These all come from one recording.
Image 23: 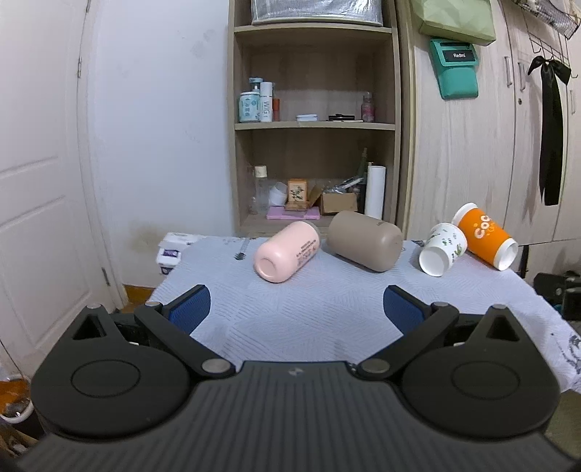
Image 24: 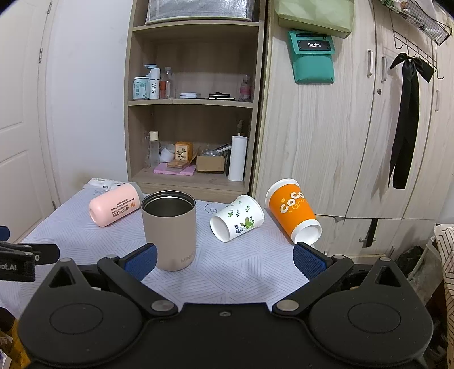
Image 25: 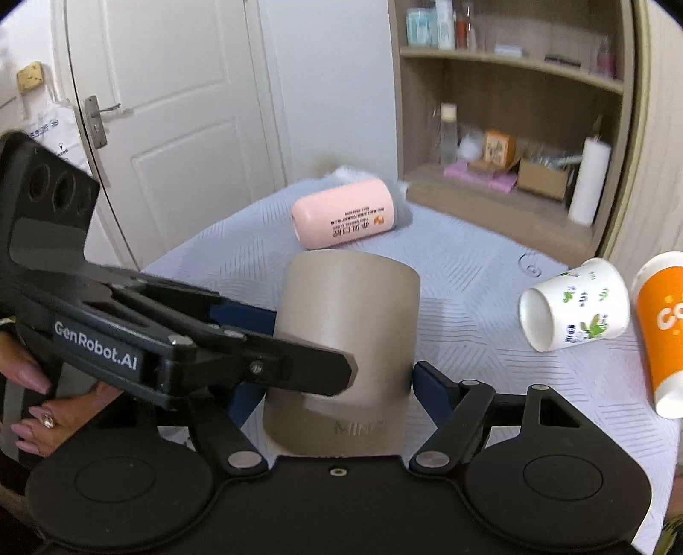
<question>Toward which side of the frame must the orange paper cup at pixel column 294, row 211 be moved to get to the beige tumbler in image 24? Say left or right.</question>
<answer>Left.</answer>
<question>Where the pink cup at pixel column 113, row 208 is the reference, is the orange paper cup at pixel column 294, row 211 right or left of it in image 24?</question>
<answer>Right.</answer>
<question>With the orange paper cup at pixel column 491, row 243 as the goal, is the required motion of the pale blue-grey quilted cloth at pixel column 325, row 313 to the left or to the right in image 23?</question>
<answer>Right.</answer>
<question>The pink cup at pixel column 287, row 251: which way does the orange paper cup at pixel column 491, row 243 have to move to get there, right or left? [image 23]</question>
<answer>Left.</answer>
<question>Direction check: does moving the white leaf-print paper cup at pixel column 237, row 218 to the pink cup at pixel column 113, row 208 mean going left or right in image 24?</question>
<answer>Left.</answer>
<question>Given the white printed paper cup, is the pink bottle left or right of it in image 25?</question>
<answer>Left.</answer>
